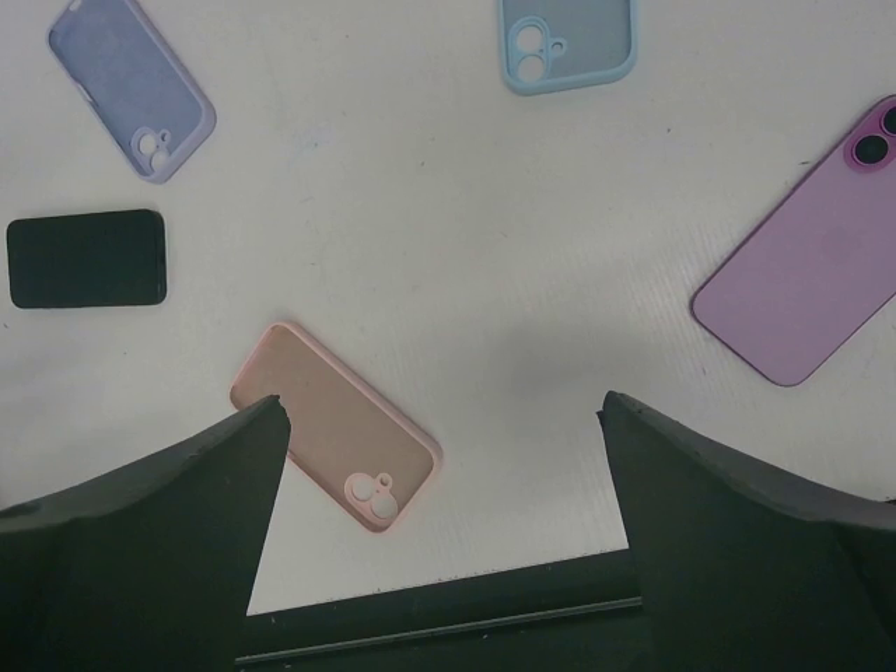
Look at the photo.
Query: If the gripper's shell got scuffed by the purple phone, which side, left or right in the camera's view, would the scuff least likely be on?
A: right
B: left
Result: B: left
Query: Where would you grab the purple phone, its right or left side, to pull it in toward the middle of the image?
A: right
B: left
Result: B: left
